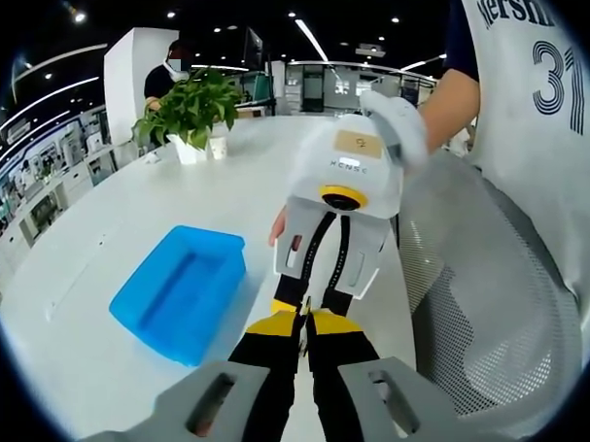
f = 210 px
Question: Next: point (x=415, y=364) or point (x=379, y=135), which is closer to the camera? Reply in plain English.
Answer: Of point (x=379, y=135) and point (x=415, y=364), the one nearer the lens is point (x=379, y=135).

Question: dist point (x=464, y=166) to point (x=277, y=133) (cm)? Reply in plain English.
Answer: The 3D distance between point (x=464, y=166) and point (x=277, y=133) comes to 90.5 cm.

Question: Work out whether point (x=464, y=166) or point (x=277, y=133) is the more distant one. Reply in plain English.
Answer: Looking at point (x=464, y=166) and point (x=277, y=133), the one further back is point (x=277, y=133).

